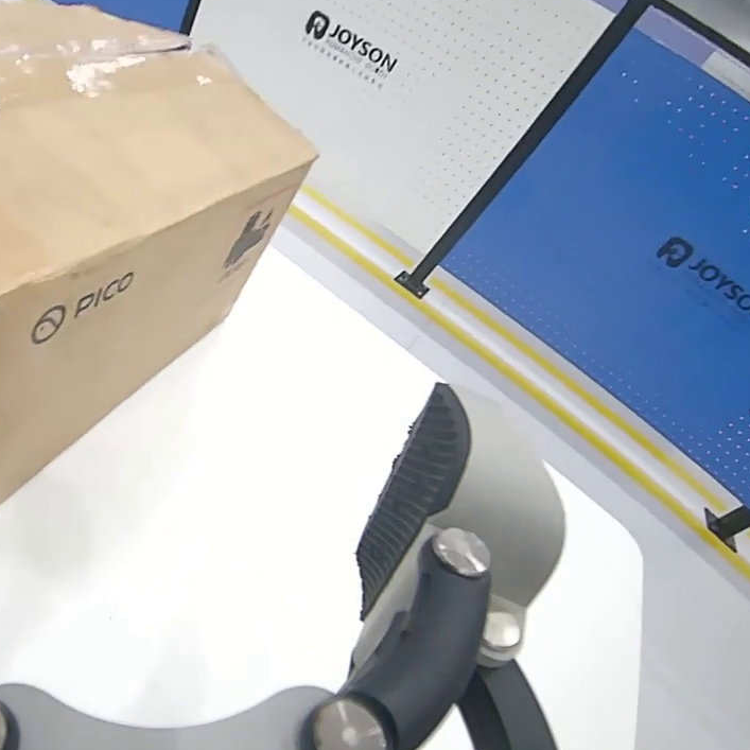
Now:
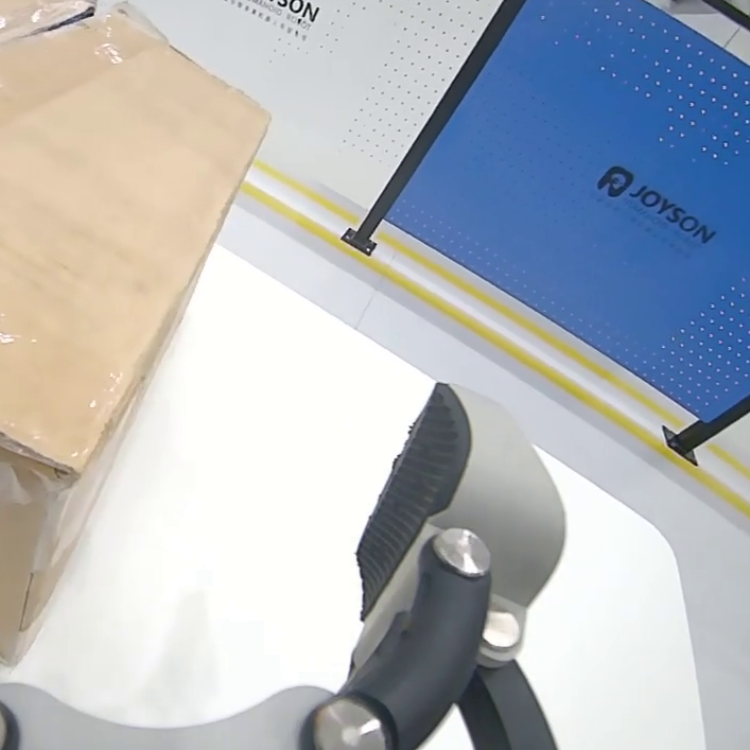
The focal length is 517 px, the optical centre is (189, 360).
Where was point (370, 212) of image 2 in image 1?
[426, 257]
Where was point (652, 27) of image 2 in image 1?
[724, 106]
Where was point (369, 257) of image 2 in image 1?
[420, 300]
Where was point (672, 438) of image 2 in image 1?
[713, 521]
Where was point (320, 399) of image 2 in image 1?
[334, 363]
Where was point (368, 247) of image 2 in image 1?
[420, 291]
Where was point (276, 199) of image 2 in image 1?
[333, 234]
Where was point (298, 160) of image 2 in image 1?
[360, 200]
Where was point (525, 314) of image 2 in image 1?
[572, 376]
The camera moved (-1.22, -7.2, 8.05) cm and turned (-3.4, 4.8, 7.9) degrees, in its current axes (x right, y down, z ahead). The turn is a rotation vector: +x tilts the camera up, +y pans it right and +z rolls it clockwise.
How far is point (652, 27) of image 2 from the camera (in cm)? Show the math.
Same point in image 1: (724, 106)
Lens distortion: too large to triangulate
Depth ≈ 138.6 cm
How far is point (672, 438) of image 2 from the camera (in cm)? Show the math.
Same point in image 1: (713, 521)
Lens distortion: too large to triangulate
Depth ≈ 178.3 cm
